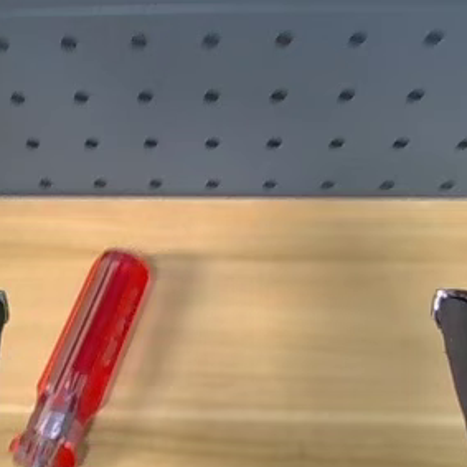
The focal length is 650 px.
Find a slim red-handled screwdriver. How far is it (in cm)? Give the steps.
Pixel: (76, 378)
Edge pixels: (15, 439), (76, 465)
Apparent size = sqrt((76 - 15)**2 + (465 - 439)**2) = 66 px
True size ~ 2.3 cm
Distance from the camera = focal length * true size / apparent size = 650 * 2.3 / 66 = 22.7 cm
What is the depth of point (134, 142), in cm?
25.6
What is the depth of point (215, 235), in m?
0.269
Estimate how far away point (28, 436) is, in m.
0.215
